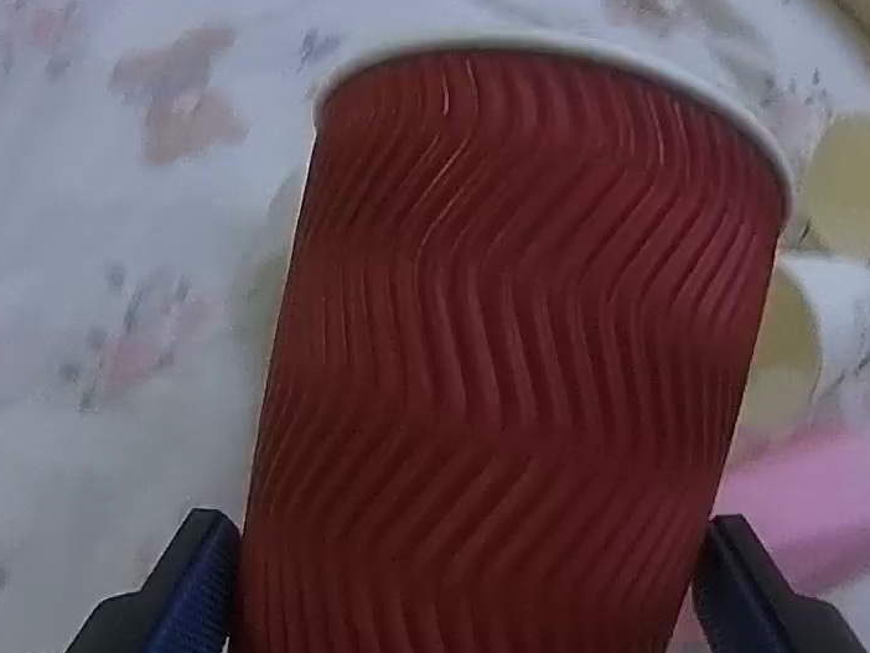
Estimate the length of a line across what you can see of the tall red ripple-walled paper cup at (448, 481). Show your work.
Real size ≈ 6.4 cm
Opposite edges: (256, 445), (706, 530)
Apparent size = √((706 - 256)² + (530 - 445)²) = 458 px
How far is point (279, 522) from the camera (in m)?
0.097
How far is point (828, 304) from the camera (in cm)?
26.3
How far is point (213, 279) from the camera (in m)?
0.265
